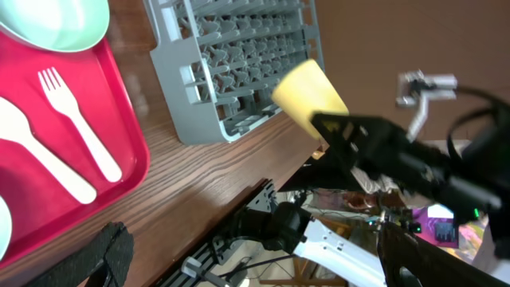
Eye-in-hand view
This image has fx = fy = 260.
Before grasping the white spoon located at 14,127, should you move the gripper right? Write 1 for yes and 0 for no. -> 0
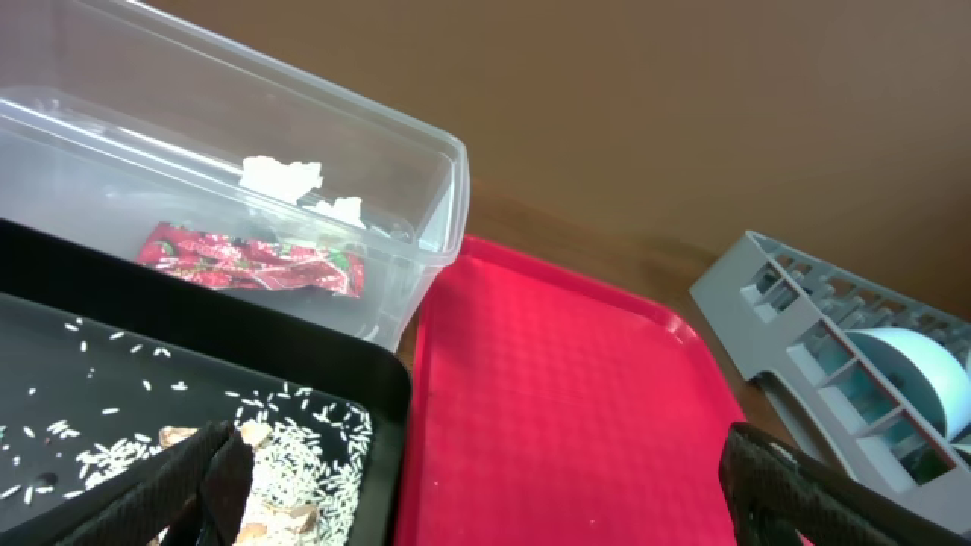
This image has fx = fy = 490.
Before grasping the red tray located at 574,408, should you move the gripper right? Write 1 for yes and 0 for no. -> 1
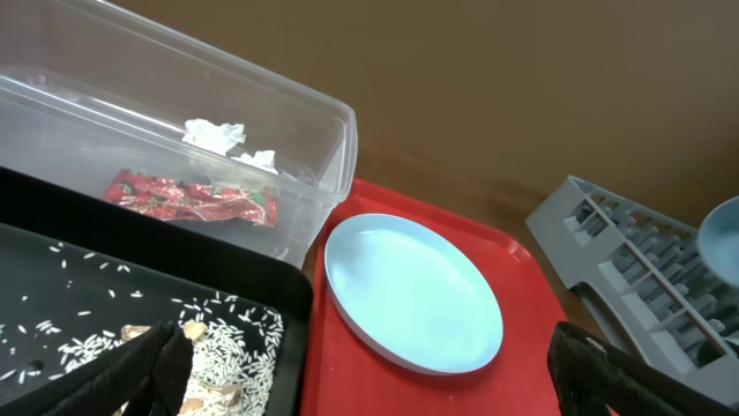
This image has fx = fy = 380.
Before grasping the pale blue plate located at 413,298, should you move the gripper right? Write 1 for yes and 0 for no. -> 1
